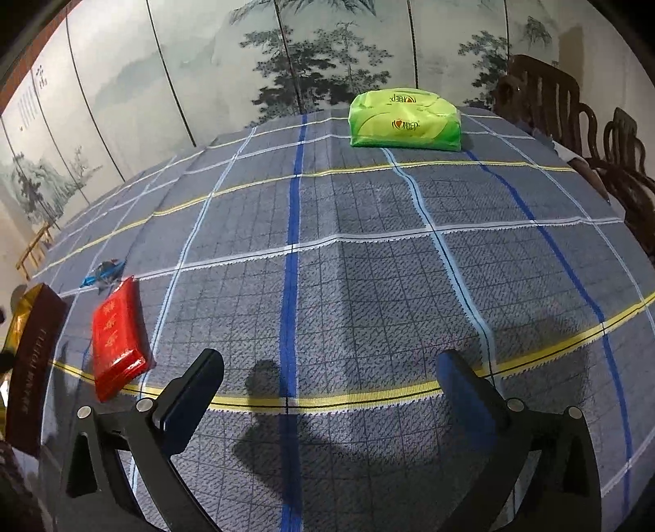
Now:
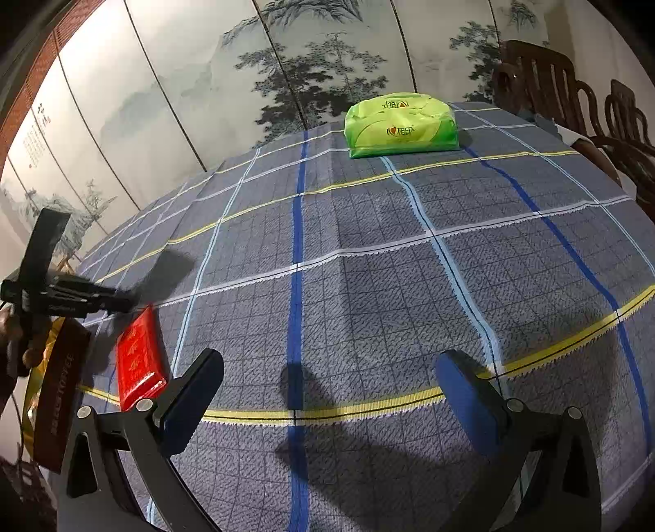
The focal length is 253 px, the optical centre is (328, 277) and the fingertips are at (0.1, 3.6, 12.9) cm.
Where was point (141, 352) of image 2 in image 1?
[119, 327]
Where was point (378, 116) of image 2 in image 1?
[384, 107]
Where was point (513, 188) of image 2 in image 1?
[512, 195]
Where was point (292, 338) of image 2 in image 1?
[285, 320]
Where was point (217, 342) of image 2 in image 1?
[203, 320]
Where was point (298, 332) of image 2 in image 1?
[292, 315]
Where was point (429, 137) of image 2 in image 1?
[432, 135]
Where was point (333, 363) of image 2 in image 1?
[329, 348]
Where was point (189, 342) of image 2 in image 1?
[171, 319]
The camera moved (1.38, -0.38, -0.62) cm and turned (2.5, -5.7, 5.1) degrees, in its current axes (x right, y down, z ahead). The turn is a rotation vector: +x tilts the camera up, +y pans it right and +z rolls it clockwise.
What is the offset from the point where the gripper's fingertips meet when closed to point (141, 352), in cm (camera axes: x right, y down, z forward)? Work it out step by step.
Same point in image 1: (119, 327)
Lens distortion: too large to triangulate
Estimated depth ~ 16.5 cm
Right of the camera ~ -15.9 cm
Down from the camera ~ 6.4 cm
Offset = (right, down, depth) - fingertips = (-15.9, 6.4, 16.5) - (0.1, 3.6, 12.9) = (-16.0, 2.8, 3.6) cm
Between the fingers? no
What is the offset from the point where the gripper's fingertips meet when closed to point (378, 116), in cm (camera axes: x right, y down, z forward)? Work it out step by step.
Same point in image 1: (384, 107)
Lens distortion: large, but it mostly cancels out here
Corrected for the turn = (384, 107) rotated by (-2.5, 5.7, -5.1) degrees = (394, 113)
Disparity in x = 394 - 378 = 16 px
Pixels from centre = 394 - 328 = 66 px
Depth = (focal length * move right - pixels from centre * move ahead) / disparity = (253 * 1.38 - 66 * (-0.62)) / 16 = (349.14 - (-40.92)) / 16 = 390.06 / 16 = 24.4 cm
Right of the camera ~ 5.8 cm
Down from the camera ~ -18.7 cm
Offset = (right, down, depth) - fingertips = (5.8, -18.7, 24.4) - (0.1, 3.6, 12.9) = (5.7, -22.3, 11.5) cm
Between the fingers? no
